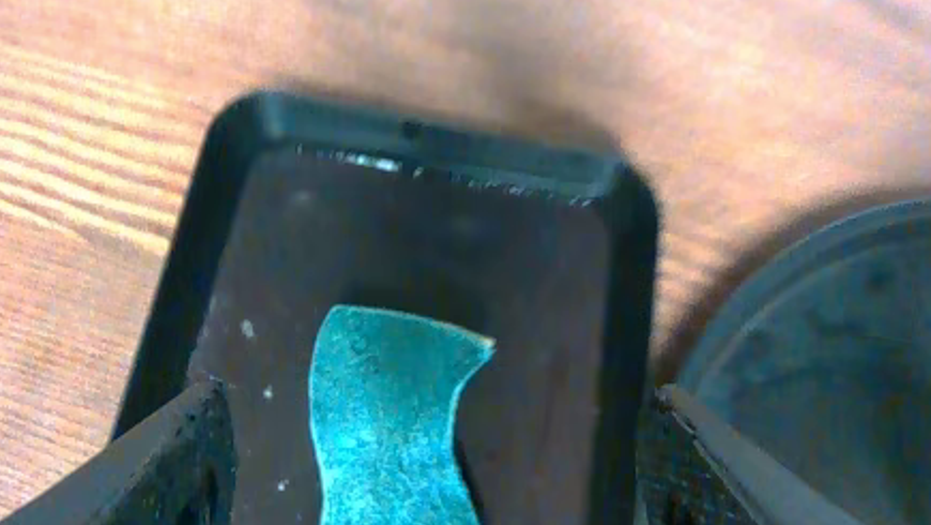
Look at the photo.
Operator: Quick one: fingertip distance to the green sponge?
Robot: Roughly 17.0cm.
Operator: how far are the fingertips from the wet rectangular black tray near (358,206)?
Robot: Roughly 22.1cm.
Operator: Tell me whether the round tray near (887,348) is left or right of the end effector.
Robot: Right.
Operator: How far in front of the tool tip does the round tray near (887,348) sit along the gripper's pointing direction, ignoring sideways offset?
Robot: Roughly 17.0cm.
